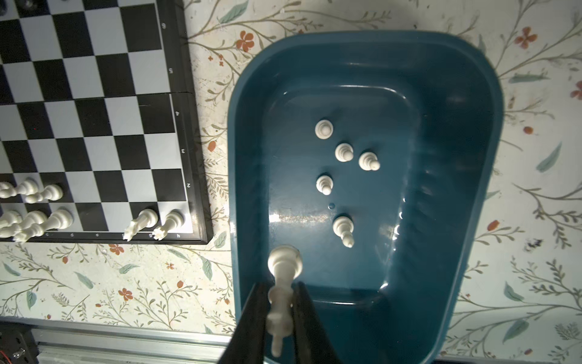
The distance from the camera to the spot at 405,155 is 18.5 cm.
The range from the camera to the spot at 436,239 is 16.1 cm.
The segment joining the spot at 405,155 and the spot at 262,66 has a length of 14.5 cm.
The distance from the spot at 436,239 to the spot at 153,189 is 25.7 cm.
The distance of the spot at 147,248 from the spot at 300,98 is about 23.7 cm.
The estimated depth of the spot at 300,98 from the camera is 18.3 cm.
